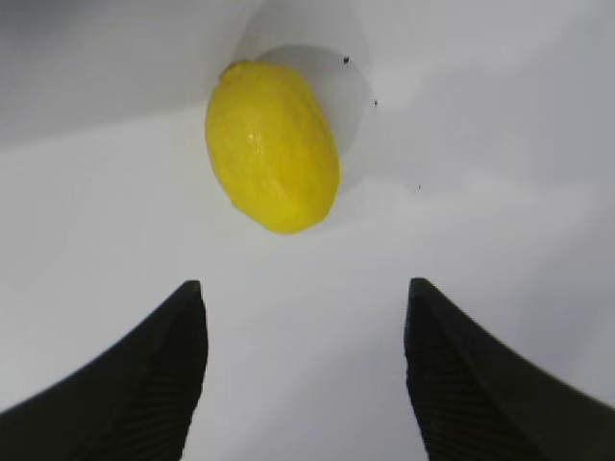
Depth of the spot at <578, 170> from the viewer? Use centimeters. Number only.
24.9
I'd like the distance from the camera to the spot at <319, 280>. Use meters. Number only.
0.242
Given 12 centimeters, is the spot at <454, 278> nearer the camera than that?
No
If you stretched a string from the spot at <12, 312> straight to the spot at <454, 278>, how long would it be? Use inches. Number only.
8.6
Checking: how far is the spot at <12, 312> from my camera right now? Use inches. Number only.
8.5
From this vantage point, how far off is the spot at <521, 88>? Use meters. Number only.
0.228
